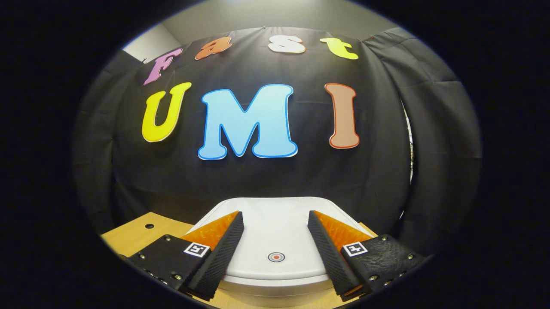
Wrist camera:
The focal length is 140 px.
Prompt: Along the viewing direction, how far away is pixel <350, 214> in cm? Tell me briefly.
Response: Close to 54.2 centimetres.

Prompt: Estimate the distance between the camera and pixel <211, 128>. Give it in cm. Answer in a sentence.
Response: Pixel <211, 128> sits about 44.1 centimetres away.

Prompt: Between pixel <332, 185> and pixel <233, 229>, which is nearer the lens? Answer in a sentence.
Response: That would be pixel <233, 229>.

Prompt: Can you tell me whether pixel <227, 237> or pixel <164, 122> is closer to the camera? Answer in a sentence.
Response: Pixel <227, 237> is closest.

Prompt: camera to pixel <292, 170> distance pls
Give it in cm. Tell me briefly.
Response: Roughly 47.7 centimetres.

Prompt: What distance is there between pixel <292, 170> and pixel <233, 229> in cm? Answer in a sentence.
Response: It comes to 38.0 centimetres.

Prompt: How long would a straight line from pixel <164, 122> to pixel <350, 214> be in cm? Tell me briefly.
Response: ~97.3 centimetres

